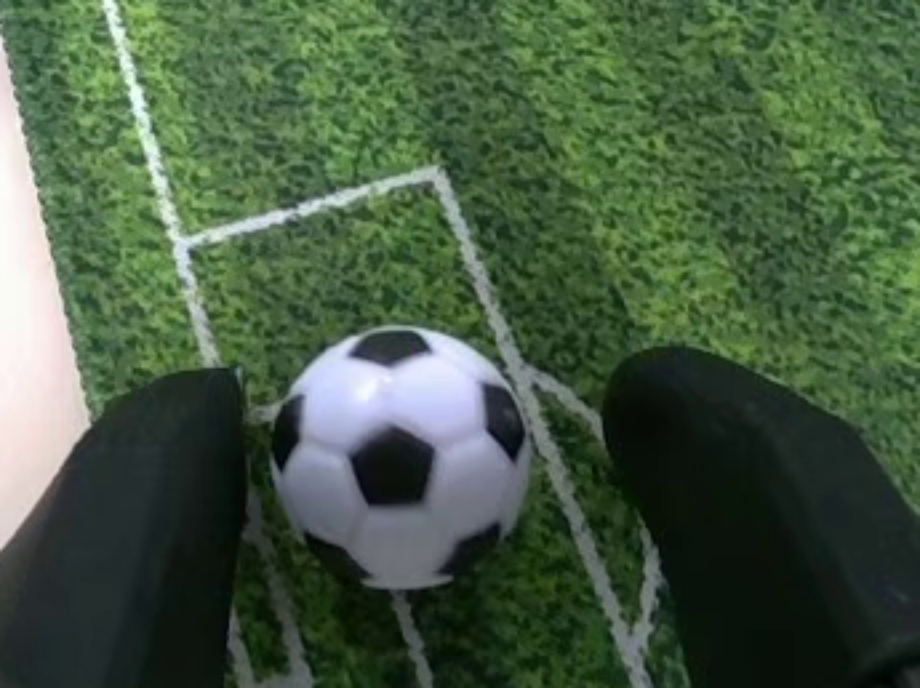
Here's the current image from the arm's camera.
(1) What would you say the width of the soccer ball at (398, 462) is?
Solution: Just about 2.2 centimetres.
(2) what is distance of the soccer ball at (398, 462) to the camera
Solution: About 8.8 centimetres from the camera.
